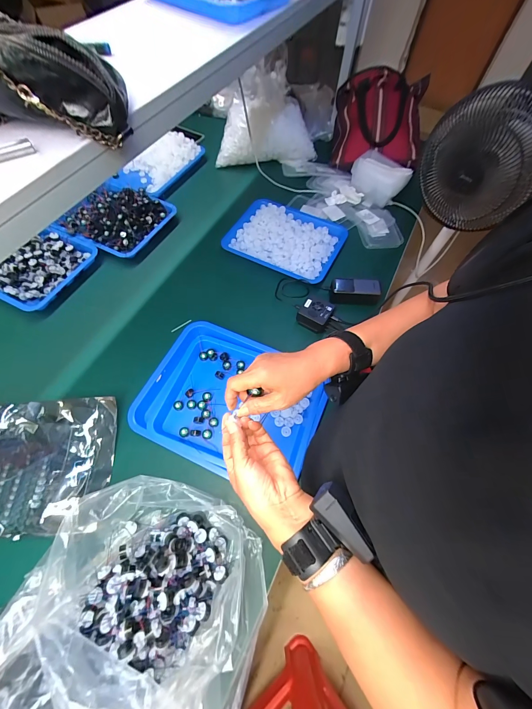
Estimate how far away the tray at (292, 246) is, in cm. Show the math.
Opposite edges: (235, 222), (336, 259)
True size ≈ 31.8 cm
Size in the image = √((336 − 235)² + (259 − 222)²) = 108 px
Focal length ≈ 280 px
Distance = focal length × true size / size in the image = 280 × 31.8 / 108 = 82.4 cm
